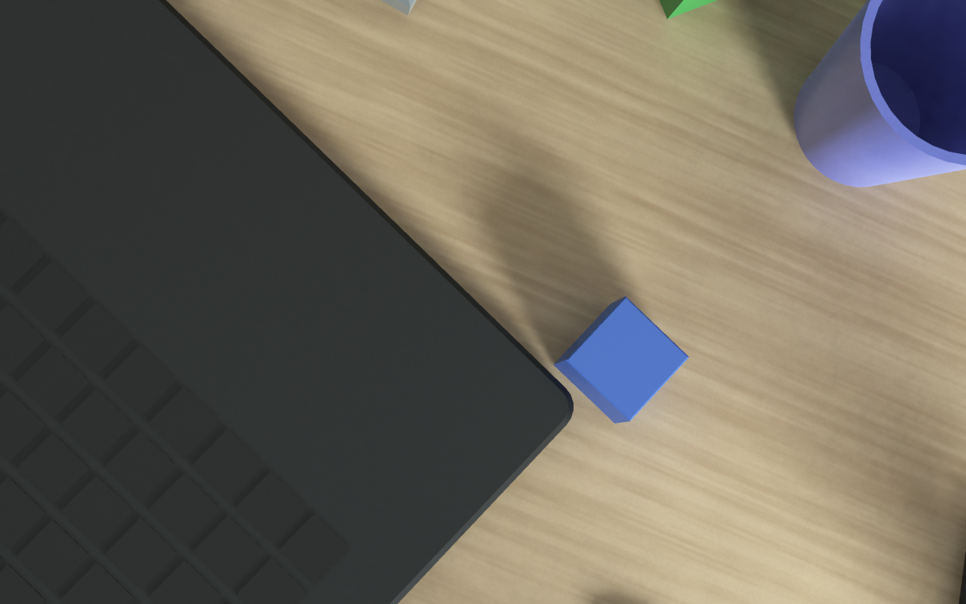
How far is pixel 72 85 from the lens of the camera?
0.585m

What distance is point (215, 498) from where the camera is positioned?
22.75 inches

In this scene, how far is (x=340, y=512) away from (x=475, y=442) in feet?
0.157

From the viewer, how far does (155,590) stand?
0.572 metres

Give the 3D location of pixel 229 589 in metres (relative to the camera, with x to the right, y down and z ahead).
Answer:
(-0.079, 0.090, 0.576)

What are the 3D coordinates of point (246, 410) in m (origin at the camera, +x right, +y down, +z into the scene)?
(-0.075, 0.034, 0.581)

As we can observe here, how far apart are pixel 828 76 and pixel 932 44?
51 mm

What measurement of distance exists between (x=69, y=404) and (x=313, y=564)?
0.091 metres

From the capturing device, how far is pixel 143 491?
575 millimetres

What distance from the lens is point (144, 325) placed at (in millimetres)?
580

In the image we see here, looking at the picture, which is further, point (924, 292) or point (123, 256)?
point (924, 292)

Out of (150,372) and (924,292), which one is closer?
(150,372)

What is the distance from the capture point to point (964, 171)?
24.75 inches

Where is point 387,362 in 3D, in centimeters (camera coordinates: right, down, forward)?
(-3.0, 1.9, 58.7)

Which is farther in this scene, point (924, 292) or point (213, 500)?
point (924, 292)

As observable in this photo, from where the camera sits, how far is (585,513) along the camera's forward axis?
60.4 cm

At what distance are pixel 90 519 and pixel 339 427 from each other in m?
0.082

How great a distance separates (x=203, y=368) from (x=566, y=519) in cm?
12.8

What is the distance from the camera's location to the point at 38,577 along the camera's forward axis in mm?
569

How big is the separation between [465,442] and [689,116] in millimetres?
134

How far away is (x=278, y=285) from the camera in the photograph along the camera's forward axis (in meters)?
0.586
